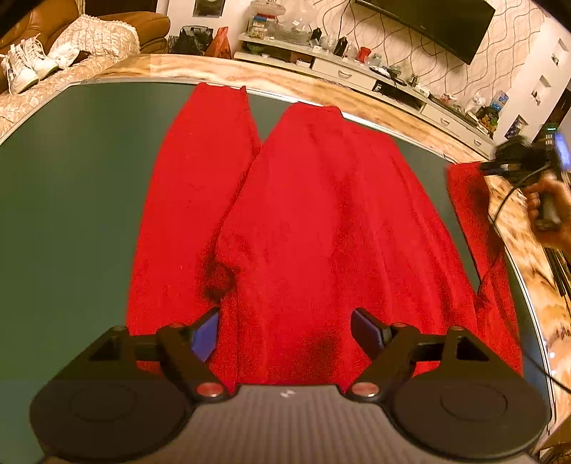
[request] The point at (388, 168) and the point at (411, 60): which of them is farther from the lens?
[reply] The point at (411, 60).
[request] The point at (439, 174) is how far from the camera?
[reply] Approx. 15.5 inches.
[request] How far are the point at (439, 174) and the point at (496, 139) from each other?
[reply] Approx. 96.9 inches.
[request] Quick one: the point at (401, 213) or the point at (496, 139), which is farther out from the camera?
[reply] The point at (496, 139).
